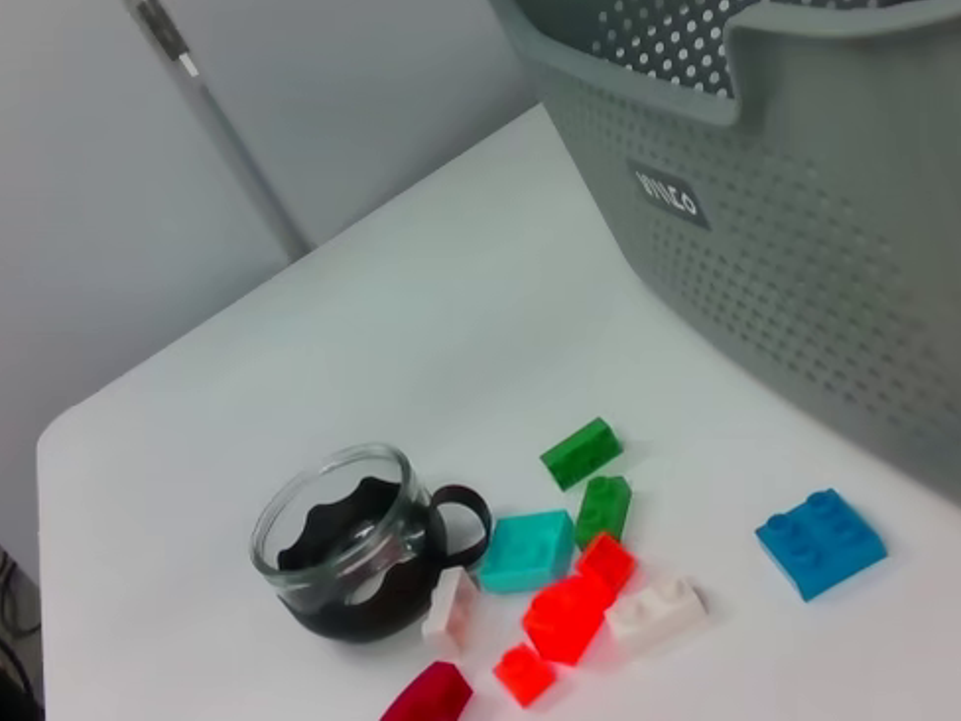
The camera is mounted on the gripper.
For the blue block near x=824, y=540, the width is 0.033 m.
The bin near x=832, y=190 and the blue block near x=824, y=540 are 0.134 m apart.
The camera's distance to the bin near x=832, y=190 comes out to 0.329 m.
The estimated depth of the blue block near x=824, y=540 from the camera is 0.399 m.
